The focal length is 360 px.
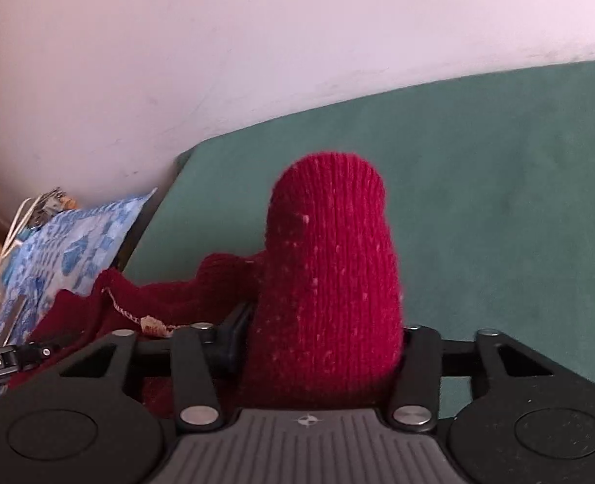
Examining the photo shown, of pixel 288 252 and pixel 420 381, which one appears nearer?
pixel 420 381

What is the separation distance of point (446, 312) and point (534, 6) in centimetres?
22.1

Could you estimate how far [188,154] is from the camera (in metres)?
0.46

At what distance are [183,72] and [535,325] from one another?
1.227 feet

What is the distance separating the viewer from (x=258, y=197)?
30.7cm

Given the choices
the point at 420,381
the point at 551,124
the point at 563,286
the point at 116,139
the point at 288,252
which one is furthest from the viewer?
the point at 116,139

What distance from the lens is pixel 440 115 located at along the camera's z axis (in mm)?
249

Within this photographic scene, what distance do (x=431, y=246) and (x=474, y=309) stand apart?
0.05m

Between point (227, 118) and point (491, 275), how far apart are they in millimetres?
318

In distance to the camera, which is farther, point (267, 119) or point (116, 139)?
point (116, 139)

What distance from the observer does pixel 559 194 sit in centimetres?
16.7

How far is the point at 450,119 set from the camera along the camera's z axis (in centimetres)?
24.2

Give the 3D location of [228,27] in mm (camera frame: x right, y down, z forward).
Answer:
(-63, -188, 276)

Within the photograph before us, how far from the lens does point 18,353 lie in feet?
0.66

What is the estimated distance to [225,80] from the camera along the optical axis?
33.2 cm

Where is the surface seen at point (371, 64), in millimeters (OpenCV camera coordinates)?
(61, -147, 270)

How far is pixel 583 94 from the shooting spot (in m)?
0.18

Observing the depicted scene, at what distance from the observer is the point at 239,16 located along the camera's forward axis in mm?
264

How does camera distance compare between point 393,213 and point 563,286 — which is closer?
point 563,286

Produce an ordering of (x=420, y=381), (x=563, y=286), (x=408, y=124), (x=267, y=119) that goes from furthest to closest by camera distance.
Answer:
(x=267, y=119), (x=408, y=124), (x=563, y=286), (x=420, y=381)

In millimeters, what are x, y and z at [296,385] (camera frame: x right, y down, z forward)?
(-1, 31, 75)

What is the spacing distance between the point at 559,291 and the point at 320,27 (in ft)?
0.83

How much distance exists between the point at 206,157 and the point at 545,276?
36.3 cm
